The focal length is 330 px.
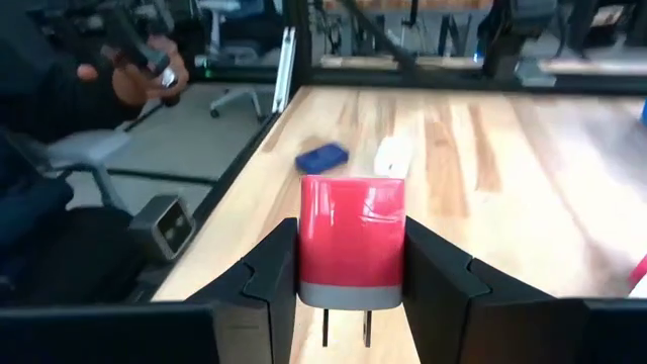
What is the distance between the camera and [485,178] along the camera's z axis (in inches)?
15.21

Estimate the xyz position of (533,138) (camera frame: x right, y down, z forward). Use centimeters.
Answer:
(29.3, -5.7, 45.2)

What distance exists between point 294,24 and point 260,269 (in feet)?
1.907

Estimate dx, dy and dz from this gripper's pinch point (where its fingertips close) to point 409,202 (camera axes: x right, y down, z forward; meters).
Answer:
(0.086, 0.007, 0.252)

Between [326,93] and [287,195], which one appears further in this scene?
[326,93]

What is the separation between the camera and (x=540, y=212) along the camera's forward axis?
0.337 m

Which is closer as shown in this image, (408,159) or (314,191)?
(314,191)

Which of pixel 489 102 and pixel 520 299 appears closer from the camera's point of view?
pixel 520 299

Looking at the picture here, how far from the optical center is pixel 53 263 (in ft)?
1.870

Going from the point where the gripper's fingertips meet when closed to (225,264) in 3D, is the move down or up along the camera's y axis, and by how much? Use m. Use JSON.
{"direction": "down", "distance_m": 0.061}

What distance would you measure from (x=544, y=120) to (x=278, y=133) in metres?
0.400

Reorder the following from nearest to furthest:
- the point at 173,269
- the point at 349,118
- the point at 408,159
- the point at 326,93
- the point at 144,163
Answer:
1. the point at 173,269
2. the point at 408,159
3. the point at 349,118
4. the point at 326,93
5. the point at 144,163

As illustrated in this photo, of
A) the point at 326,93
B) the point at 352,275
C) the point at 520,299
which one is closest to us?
the point at 520,299

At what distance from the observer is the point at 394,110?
1.779 ft

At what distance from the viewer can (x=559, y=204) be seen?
13.58 inches

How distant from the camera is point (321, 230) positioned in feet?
0.274

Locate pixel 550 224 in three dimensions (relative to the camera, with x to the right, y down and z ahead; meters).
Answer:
(0.227, 0.045, 0.322)

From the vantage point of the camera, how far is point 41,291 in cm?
52.0

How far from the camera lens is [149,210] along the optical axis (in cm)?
29.2

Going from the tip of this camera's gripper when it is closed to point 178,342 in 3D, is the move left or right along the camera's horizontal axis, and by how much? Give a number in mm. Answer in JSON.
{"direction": "left", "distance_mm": 26}

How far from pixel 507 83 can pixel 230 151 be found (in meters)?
1.839

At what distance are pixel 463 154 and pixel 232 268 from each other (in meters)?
0.417

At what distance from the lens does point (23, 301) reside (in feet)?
1.667

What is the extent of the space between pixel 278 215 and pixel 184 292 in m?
0.117

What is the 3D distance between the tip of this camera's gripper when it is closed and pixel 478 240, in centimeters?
24.9

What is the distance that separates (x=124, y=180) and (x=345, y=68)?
180.5 cm

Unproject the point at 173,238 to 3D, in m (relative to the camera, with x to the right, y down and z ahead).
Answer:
(-0.136, 0.054, 0.300)
